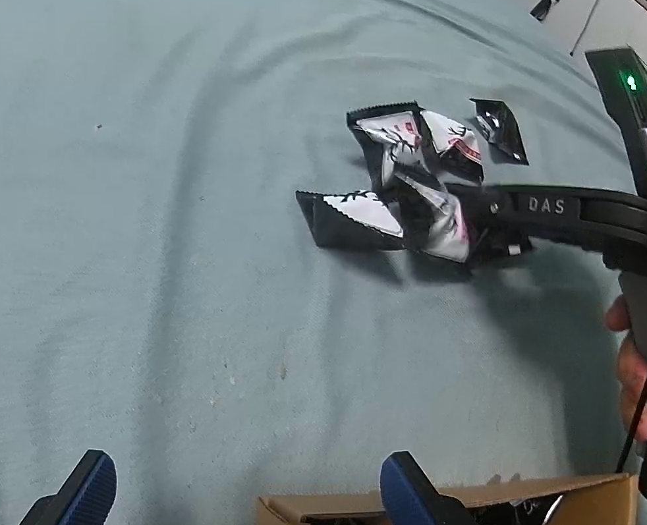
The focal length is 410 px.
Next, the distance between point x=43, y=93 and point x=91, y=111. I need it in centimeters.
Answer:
6.4 cm.
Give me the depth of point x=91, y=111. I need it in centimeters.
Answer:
25.2 cm.
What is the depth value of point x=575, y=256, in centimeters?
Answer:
29.5 cm.
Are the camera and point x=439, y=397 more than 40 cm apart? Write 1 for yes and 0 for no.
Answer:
0
